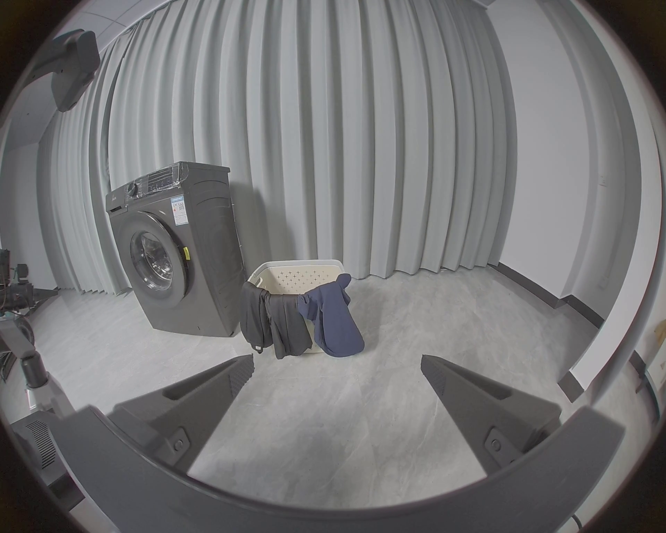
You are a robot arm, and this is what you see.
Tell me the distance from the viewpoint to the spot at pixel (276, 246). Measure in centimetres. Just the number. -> 120.0
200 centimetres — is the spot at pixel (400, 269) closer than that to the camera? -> yes
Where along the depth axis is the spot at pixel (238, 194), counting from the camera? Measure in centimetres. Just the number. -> 103.2
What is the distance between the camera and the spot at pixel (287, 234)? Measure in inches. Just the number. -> 48.7
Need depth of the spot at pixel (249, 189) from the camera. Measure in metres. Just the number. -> 1.073
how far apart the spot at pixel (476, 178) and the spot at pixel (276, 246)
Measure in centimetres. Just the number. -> 162.1
